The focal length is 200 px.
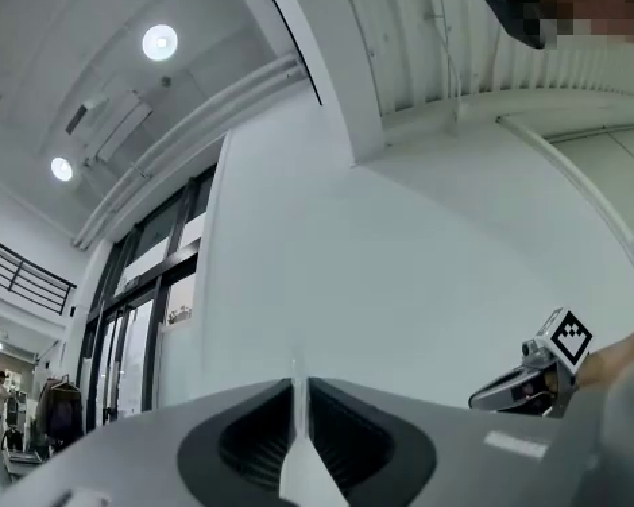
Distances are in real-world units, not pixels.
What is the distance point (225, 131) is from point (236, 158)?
1308 mm

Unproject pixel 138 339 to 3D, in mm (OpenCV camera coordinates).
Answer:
(-1873, 844, 1558)

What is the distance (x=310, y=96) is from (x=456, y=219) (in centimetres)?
258.9

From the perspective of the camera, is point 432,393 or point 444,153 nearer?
point 432,393

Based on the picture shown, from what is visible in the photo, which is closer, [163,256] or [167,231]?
[163,256]

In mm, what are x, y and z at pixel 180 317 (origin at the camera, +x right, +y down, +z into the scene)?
(-1261, 563, 1575)

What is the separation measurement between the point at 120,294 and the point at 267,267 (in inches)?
98.85

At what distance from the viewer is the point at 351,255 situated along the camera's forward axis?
0.897m

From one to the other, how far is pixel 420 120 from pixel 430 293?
3.677ft

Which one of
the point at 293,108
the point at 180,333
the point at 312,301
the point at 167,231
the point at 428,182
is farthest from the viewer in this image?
the point at 167,231

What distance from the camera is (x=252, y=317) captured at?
890mm

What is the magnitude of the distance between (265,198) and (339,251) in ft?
2.412

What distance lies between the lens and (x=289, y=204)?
1245 mm

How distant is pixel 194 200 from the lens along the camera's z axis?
9.246 feet

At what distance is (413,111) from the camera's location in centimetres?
121.8

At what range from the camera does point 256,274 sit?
3.360 ft

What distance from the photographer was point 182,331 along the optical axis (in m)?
1.439

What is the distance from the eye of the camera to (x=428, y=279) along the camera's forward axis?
0.727 metres

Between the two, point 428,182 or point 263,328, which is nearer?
point 263,328

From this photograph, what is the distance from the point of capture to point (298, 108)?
2.242 m

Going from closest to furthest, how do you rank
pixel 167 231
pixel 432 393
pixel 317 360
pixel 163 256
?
pixel 432 393
pixel 317 360
pixel 163 256
pixel 167 231

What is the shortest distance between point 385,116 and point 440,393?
5.152ft

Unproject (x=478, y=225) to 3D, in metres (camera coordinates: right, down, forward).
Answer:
(0.702, -0.139, 0.775)
